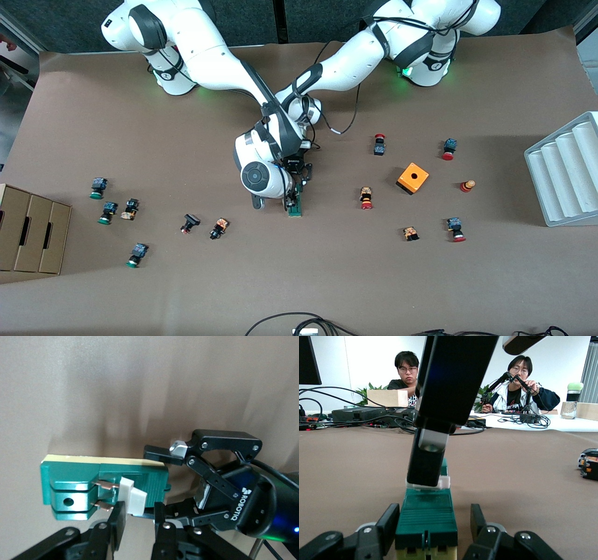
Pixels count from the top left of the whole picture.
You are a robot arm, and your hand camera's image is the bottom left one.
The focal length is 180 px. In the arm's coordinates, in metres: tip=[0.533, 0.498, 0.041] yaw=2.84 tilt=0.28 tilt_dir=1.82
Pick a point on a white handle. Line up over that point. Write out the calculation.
White handle: at (133, 497)
Spot straight below the gripper: (138, 514)
Offset right in the image ~ -0.004 m
Offset up in the image ~ 0.023 m
Image right, in the arm's axes = (cos(yaw), sin(yaw)) = (cos(2.84), sin(2.84)) = (-0.955, 0.297)
Image up, in the arm's axes = (-sin(yaw), cos(yaw)) = (-0.297, -0.955)
Move = offset right * image right + offset up * image up = -0.004 * (-0.955, 0.297) + 0.023 * (-0.297, -0.955) = (-0.003, -0.023) m
New position = tip + move = (0.533, 0.498) + (-0.003, -0.023) = (0.530, 0.475) m
Length of the move = sqrt((-0.003)**2 + (-0.023)**2) = 0.023 m
Already lined up (within 0.02 m)? 0.023 >= 0.02, so no
